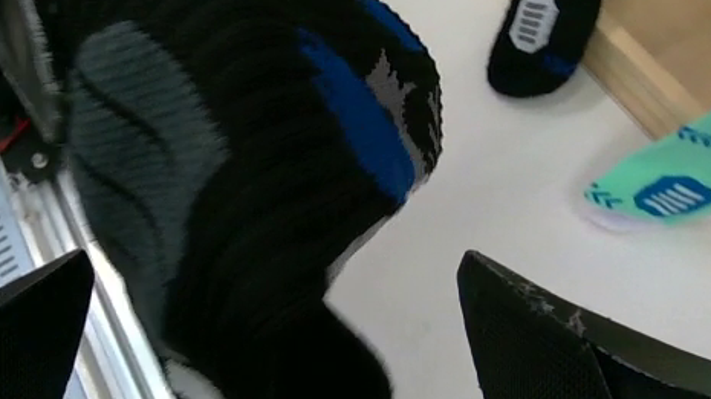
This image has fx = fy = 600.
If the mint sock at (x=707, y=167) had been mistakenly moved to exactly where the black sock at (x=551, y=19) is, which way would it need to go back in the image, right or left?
right
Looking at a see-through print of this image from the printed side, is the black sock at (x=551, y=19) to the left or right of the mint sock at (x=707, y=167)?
left
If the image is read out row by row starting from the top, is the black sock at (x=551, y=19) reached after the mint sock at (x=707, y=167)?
no
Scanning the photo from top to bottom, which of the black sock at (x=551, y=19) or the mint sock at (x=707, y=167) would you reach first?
the black sock
